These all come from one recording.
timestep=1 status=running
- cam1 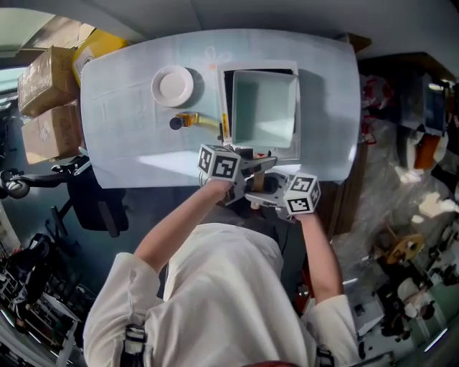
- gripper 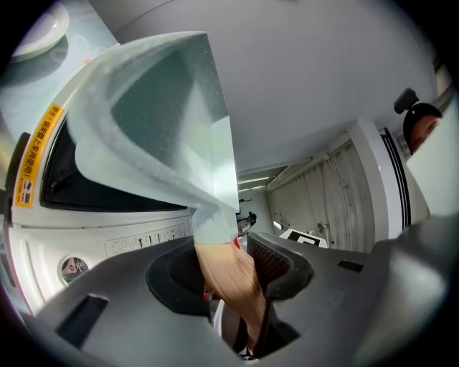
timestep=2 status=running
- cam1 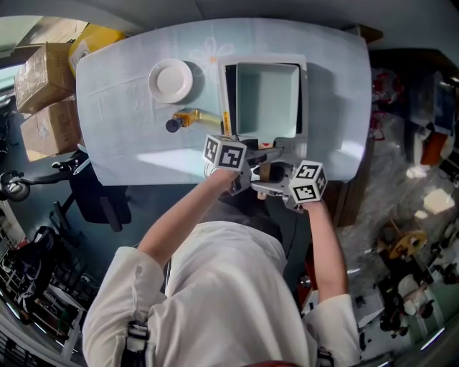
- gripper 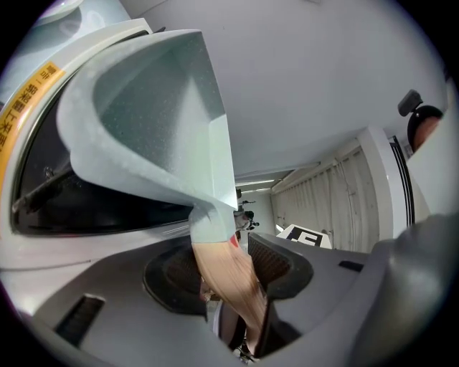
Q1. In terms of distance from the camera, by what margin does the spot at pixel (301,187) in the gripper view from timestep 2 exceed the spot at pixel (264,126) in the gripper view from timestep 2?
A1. 2.01 m

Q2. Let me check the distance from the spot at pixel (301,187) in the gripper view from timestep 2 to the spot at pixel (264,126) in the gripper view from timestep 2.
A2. 2.74 m

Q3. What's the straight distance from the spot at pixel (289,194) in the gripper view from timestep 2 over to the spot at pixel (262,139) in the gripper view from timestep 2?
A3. 3.43 m

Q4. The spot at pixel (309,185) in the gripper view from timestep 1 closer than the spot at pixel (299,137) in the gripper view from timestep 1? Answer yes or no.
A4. No

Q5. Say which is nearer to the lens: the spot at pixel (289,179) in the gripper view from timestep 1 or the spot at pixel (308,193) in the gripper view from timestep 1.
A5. The spot at pixel (308,193) in the gripper view from timestep 1

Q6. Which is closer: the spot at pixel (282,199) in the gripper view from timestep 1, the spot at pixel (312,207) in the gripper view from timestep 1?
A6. The spot at pixel (312,207) in the gripper view from timestep 1

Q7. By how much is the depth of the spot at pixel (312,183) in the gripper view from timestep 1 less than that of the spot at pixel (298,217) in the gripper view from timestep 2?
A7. 0.96 m

